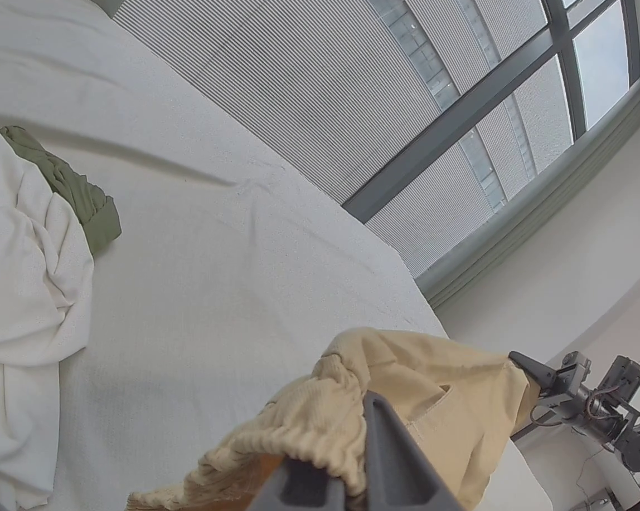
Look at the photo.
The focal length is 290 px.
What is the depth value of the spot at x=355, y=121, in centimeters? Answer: Approximately 123.9 centimeters.
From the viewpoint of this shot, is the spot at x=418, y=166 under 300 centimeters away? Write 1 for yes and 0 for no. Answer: 1
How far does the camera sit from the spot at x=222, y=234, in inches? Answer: Approximately 16.8 inches.
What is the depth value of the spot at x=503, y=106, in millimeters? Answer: Approximately 1252 millimeters.
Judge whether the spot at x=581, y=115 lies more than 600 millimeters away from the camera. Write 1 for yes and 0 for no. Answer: 1
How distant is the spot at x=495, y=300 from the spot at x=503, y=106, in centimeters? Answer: Approximately 128.3 centimeters.
